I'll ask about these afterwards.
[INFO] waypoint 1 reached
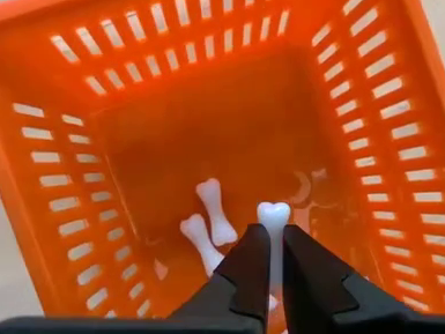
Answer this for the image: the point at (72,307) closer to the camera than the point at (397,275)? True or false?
true
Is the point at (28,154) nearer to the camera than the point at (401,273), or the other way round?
the point at (28,154)
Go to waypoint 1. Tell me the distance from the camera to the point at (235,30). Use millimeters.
127 mm
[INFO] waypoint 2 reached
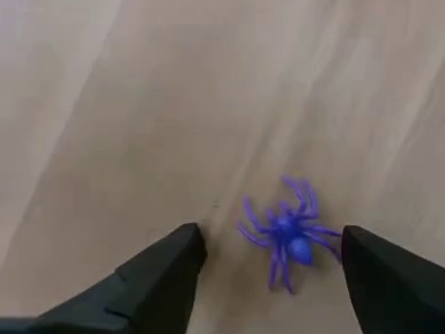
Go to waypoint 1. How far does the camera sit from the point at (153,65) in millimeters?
130 mm
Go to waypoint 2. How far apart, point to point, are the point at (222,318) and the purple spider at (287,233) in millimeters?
30 mm
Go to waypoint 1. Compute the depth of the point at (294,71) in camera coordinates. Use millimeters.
146 mm
